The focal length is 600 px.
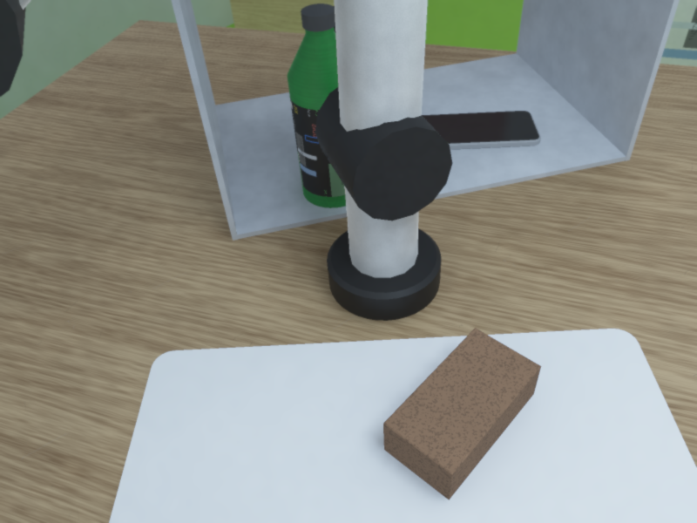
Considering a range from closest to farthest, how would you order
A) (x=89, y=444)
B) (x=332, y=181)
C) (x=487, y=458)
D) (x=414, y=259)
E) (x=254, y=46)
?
(x=487, y=458) → (x=89, y=444) → (x=414, y=259) → (x=332, y=181) → (x=254, y=46)

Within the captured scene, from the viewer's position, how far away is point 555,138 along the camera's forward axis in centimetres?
70.9

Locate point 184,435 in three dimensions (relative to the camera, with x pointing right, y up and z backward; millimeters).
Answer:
(-124, -131, -454)

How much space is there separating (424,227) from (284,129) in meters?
0.25

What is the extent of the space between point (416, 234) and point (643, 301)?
0.21 m

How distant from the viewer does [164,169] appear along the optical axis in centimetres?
72.0

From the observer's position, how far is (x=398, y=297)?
50.4cm

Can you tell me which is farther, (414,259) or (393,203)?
(414,259)

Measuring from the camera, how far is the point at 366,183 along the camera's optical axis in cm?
42.4

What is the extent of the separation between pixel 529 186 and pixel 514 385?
0.30m

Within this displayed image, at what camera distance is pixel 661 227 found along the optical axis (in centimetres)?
59.3

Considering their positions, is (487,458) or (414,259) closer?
(487,458)

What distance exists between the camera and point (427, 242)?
21.49 inches

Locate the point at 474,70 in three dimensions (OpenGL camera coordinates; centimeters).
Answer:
(17.7, 26.9, -84.4)

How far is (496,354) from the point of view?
44.6 cm

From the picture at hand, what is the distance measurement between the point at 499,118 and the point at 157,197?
0.42 m

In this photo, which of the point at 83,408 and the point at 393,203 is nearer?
the point at 393,203

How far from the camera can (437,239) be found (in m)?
0.60

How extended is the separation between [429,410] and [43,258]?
1.417ft

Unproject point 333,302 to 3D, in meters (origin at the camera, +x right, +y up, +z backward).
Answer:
(-0.014, -0.037, -0.547)

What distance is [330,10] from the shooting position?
52.8cm

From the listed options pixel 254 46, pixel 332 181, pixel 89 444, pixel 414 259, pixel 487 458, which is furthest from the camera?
pixel 254 46

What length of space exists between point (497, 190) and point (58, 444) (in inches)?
18.88
